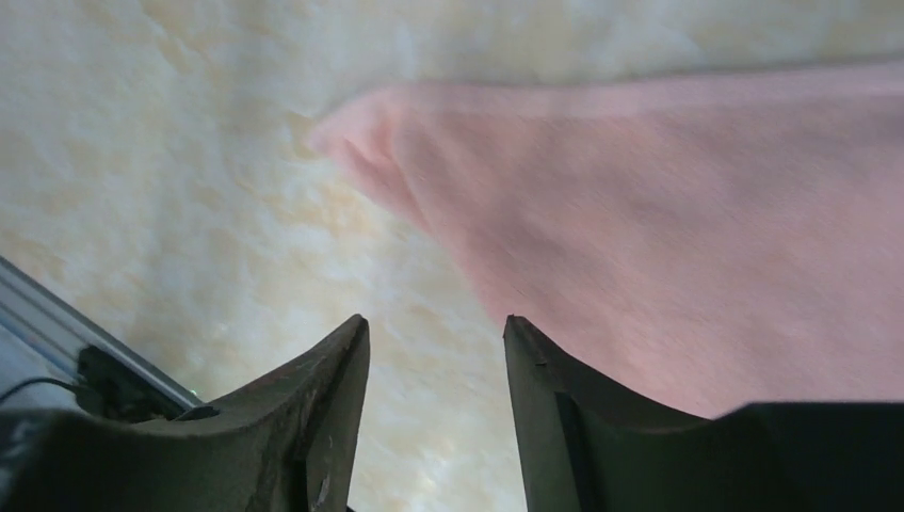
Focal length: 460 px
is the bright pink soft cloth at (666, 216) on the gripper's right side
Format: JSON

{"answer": true}

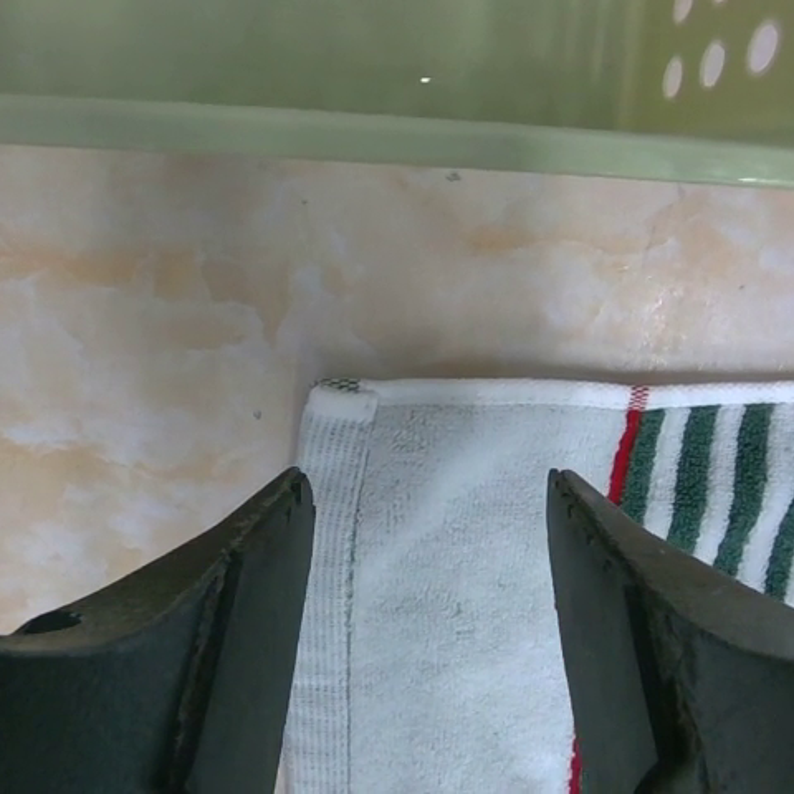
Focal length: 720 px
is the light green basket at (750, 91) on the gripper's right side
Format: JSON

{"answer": true}

